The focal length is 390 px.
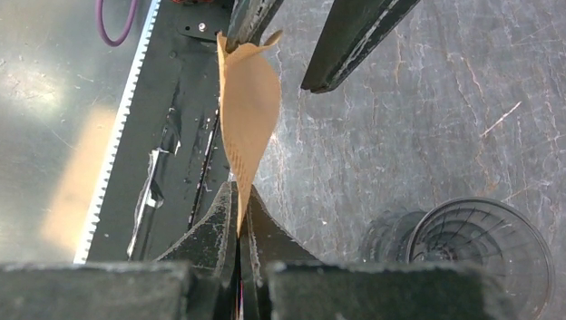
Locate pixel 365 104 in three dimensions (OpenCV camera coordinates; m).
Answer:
(0.101, -0.070, 0.501)

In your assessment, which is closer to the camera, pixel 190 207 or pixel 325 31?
pixel 325 31

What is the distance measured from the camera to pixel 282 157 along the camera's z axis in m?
0.487

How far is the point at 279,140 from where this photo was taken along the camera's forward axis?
0.490 meters

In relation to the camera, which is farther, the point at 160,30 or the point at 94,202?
the point at 160,30

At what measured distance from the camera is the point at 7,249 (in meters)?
0.454

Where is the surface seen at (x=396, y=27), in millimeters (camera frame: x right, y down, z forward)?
(147, -173, 520)

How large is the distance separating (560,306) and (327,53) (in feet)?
1.620

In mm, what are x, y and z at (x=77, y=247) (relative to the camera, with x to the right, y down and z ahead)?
(-252, 107, 458)

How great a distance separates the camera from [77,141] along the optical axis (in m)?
0.478

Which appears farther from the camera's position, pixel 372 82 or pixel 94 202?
pixel 372 82

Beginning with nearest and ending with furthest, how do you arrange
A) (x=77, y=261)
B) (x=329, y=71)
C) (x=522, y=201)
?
(x=329, y=71) < (x=77, y=261) < (x=522, y=201)

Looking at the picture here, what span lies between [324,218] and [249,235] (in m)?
0.390

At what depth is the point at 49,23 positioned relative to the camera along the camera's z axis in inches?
19.86

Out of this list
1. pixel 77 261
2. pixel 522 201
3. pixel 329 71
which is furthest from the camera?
pixel 522 201

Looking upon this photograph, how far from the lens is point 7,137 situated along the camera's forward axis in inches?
18.75

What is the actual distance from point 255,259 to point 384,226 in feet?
1.352

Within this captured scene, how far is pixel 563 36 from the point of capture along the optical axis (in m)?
0.524

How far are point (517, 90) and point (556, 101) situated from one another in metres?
0.047

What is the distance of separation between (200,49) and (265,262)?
18.45 inches

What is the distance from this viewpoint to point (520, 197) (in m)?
0.488

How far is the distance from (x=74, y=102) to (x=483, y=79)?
525 mm

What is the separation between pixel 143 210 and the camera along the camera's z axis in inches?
18.31
